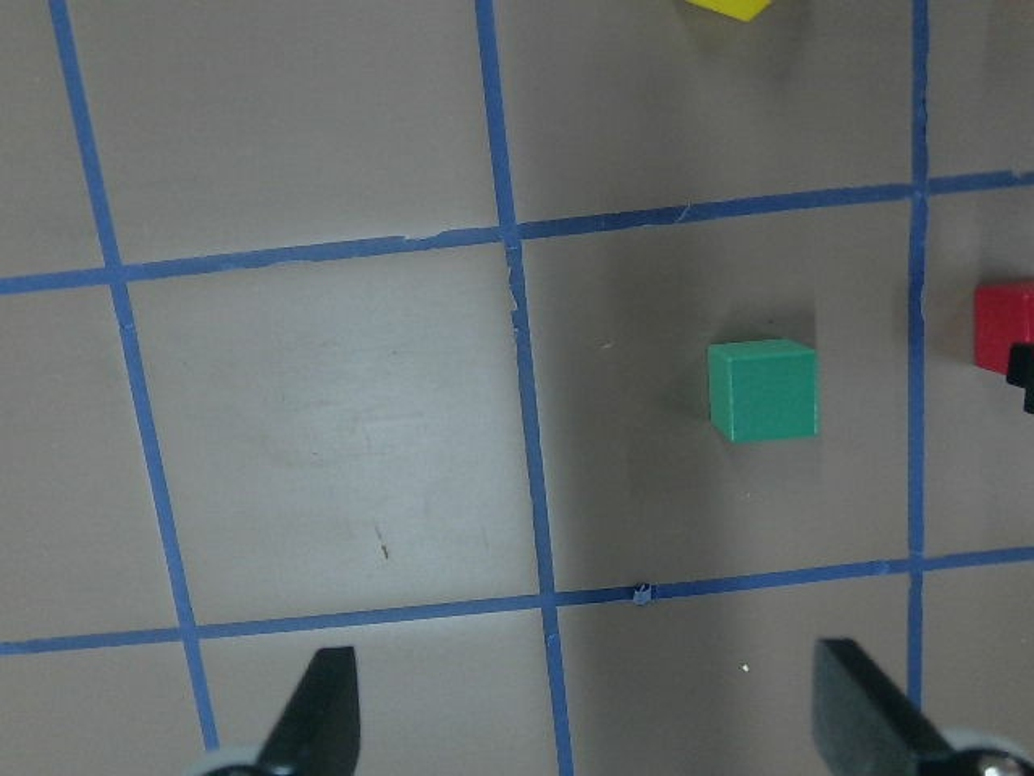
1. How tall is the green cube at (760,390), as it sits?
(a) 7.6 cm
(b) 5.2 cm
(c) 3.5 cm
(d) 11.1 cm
b
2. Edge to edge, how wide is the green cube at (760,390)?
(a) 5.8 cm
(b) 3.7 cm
a
